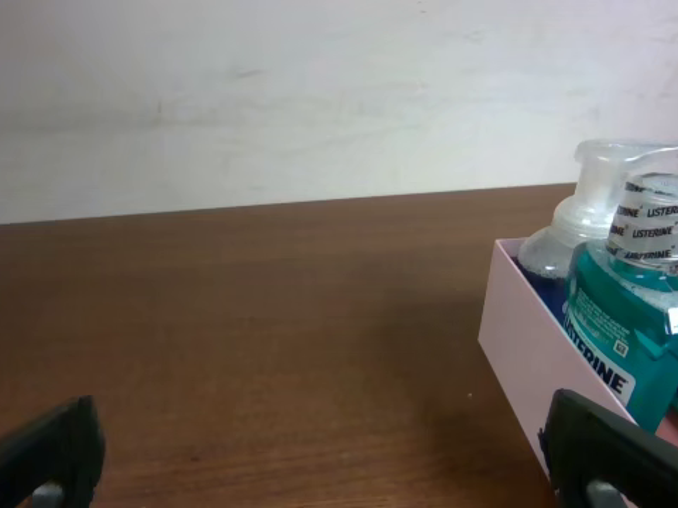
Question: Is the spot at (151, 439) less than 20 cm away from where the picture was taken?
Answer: no

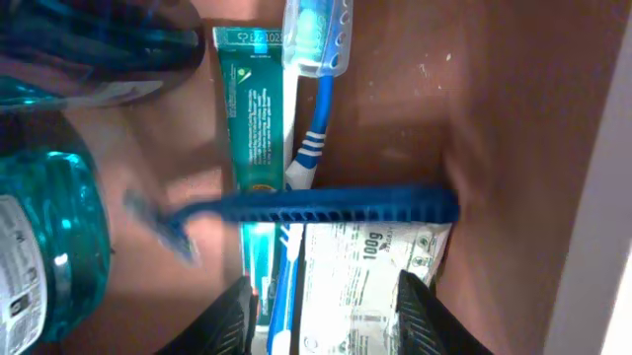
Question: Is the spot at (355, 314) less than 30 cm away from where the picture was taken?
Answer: yes

